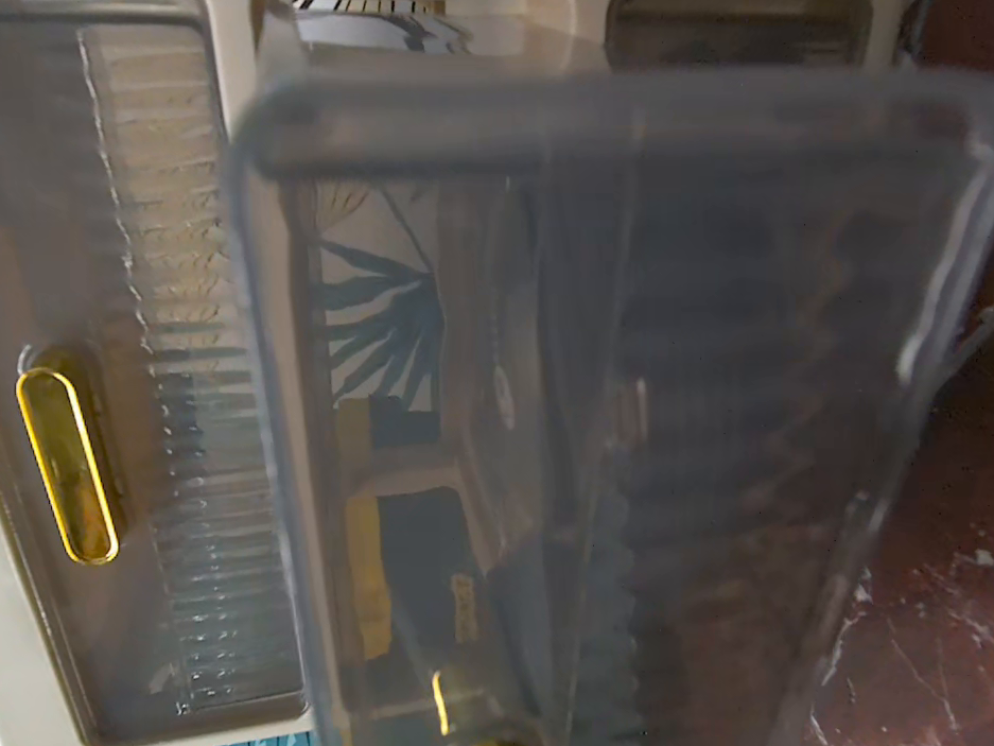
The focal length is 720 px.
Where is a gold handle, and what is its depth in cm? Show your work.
Position in the image: (55, 400)
Opposite edges: (44, 362), (98, 564)
Size in pixels = sqrt((98 - 44)^2 + (564 - 362)^2) = 209 px
True size: about 4.9 cm
Distance = focal length * true size / size in pixels = 720 * 4.9 / 209 = 16.9 cm
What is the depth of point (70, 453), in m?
0.165
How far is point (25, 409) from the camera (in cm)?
15.7
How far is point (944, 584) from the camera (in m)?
0.183
